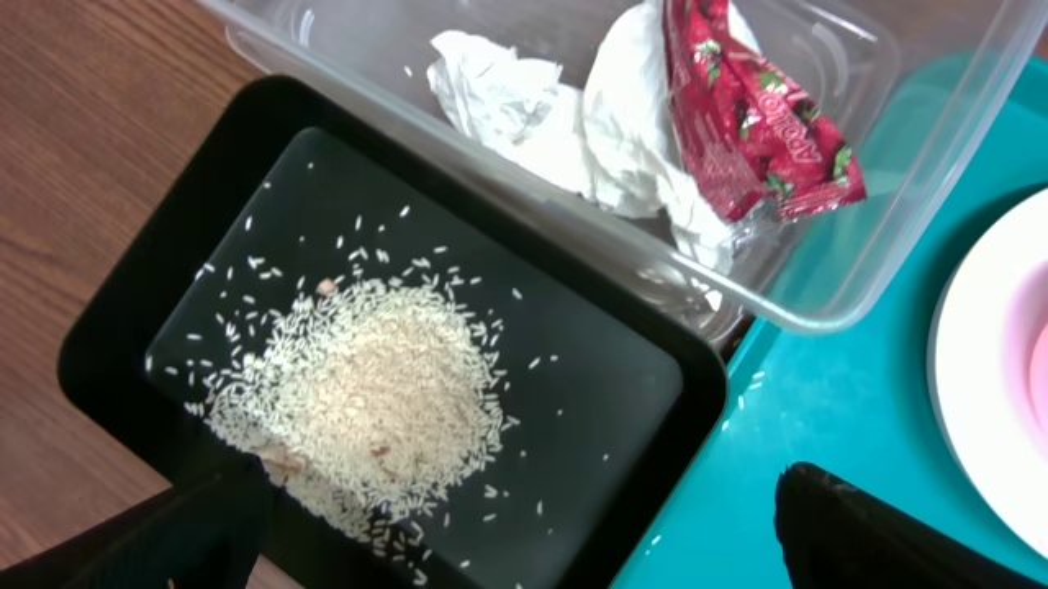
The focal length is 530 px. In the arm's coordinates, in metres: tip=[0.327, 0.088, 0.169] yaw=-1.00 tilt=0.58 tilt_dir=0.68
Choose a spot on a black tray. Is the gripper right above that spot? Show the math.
Black tray: pixel (279, 116)
Where the gripper would land: (547, 405)
Gap right in the picture ≈ -0.142 m
Gap up in the picture ≈ 0.147 m
Picture right, in the arm's axes = (cos(yaw), sin(yaw)) = (cos(-1.00), sin(-1.00)) = (0.540, -0.841)
Picture up, in the arm's axes = (-sin(yaw), cos(yaw)) = (0.841, 0.540)
Move = gap right × picture right + gap up × picture up = -0.142 × (0.540, -0.841) + 0.147 × (0.841, 0.540) = (0.047, 0.199) m
Goal = tip + move = (0.327, 0.088) + (0.047, 0.199) = (0.374, 0.287) m
Length of the move = √(0.047² + 0.199²) = 0.204 m
Lined up (within 0.02 m)? 0.204 ≥ 0.02, so no
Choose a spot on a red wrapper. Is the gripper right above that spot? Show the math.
Red wrapper: pixel (765, 149)
Where the gripper would land: (547, 405)
Gap right in the picture ≈ 0.087 m
Gap up in the picture ≈ 0.106 m
Picture right, in the arm's axes = (cos(yaw), sin(yaw)) = (cos(-1.00), sin(-1.00)) = (0.540, -0.841)
Picture up, in the arm's axes = (-sin(yaw), cos(yaw)) = (0.841, 0.540)
Move = gap right × picture right + gap up × picture up = 0.087 × (0.540, -0.841) + 0.106 × (0.841, 0.540) = (0.136, -0.016) m
Goal = tip + move = (0.327, 0.088) + (0.136, -0.016) = (0.463, 0.072) m
Length of the move = √(0.136² + (-0.016)²) = 0.137 m
Lined up (within 0.02 m)? 0.137 ≥ 0.02, so no
